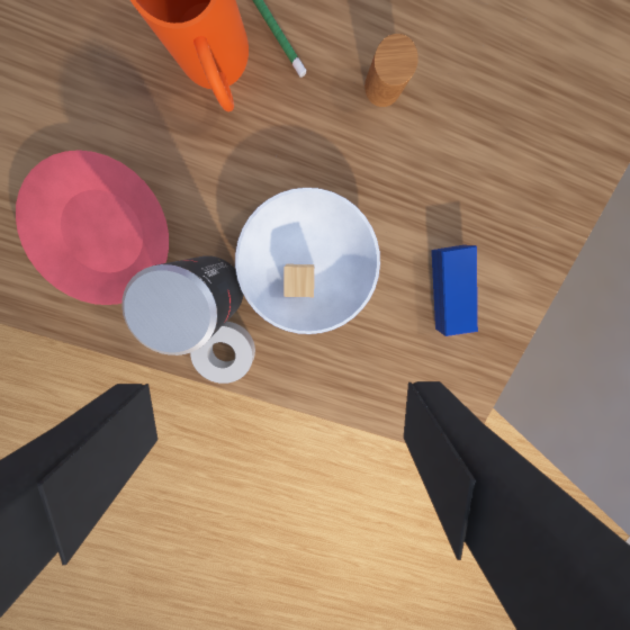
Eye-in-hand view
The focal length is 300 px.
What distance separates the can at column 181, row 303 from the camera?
23.2 cm or so.
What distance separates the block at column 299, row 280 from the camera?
30.3 cm or so.
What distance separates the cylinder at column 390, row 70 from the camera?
25.1 cm or so.
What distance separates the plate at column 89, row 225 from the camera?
31.6 cm or so.
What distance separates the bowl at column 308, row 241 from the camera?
32.4 cm or so.
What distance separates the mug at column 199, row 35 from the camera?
21.5 cm or so.
